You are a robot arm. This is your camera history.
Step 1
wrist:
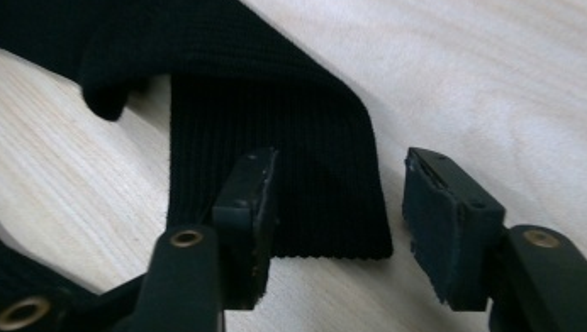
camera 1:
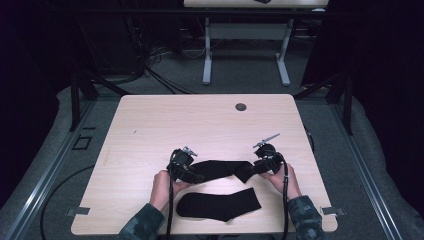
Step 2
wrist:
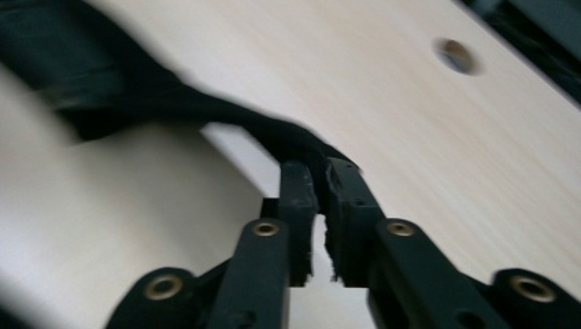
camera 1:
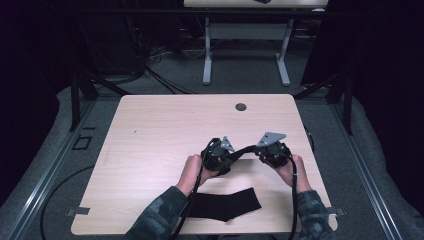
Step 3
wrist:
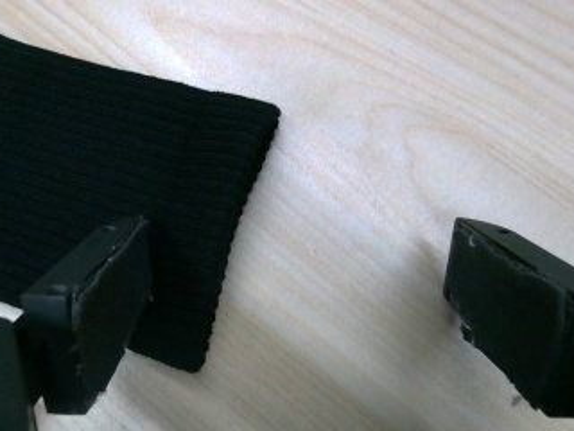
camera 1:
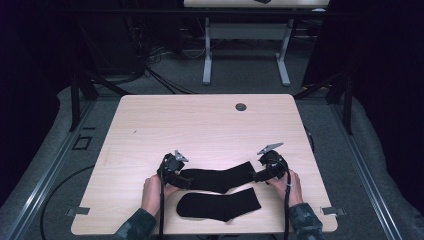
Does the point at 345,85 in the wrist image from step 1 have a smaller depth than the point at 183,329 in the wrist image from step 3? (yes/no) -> No.
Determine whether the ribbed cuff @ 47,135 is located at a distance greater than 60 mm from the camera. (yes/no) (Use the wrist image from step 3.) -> Yes.
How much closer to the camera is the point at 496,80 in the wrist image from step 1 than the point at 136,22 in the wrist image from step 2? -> 102 mm.
